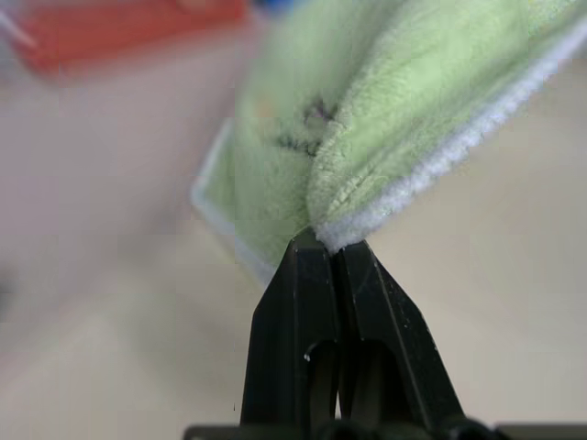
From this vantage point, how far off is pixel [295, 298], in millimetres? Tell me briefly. 66 millimeters.
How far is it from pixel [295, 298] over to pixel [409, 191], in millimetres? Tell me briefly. I'd say 34 millimeters.
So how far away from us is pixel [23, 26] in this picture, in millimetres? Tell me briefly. Maybe 321 millimeters.
